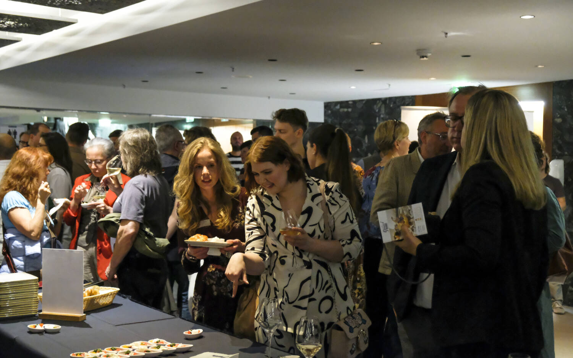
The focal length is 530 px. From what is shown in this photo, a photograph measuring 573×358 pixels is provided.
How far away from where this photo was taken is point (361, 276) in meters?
3.08

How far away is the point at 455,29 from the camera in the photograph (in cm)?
507

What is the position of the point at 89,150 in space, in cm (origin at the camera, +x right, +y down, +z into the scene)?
(-136, -19, 367)

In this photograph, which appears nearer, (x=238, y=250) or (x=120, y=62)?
(x=238, y=250)

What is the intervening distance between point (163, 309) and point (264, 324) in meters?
1.62

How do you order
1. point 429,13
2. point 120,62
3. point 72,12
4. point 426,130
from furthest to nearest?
point 120,62 > point 72,12 > point 429,13 > point 426,130

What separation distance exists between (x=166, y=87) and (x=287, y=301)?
27.9ft

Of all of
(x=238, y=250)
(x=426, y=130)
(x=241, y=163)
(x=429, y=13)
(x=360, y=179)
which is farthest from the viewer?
(x=241, y=163)

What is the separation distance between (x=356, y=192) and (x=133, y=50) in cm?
405

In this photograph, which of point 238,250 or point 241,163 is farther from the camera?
point 241,163

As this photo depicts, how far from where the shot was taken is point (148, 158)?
3.30 metres

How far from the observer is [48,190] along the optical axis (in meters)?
3.26

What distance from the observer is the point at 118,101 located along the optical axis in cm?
1010

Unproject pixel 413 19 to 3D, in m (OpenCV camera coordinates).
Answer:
(1.12, -1.40, 4.70)

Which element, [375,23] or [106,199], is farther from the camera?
[375,23]

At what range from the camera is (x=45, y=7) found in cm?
548

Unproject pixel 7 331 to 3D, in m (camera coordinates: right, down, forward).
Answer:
(-1.13, 0.61, 2.15)

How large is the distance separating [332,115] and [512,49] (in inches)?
287

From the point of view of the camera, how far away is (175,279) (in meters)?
4.11

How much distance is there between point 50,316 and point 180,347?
0.78m

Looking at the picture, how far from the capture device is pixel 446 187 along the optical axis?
2.06 metres

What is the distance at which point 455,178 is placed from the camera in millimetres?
2053

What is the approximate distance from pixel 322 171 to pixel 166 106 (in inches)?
320
